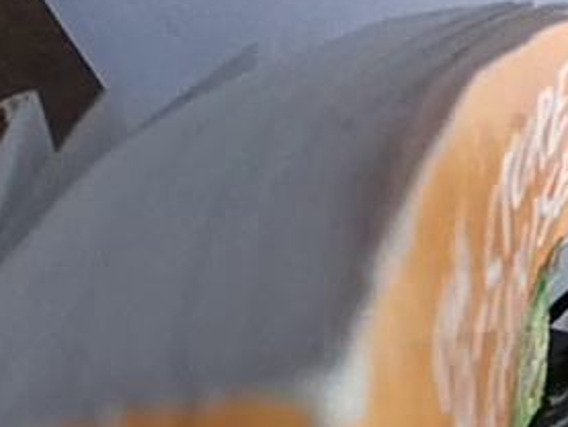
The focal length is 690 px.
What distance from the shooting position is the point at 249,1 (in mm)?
618

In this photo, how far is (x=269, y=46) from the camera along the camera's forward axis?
2.038 ft

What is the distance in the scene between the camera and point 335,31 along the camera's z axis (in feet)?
1.96

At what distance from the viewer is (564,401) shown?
0.17m
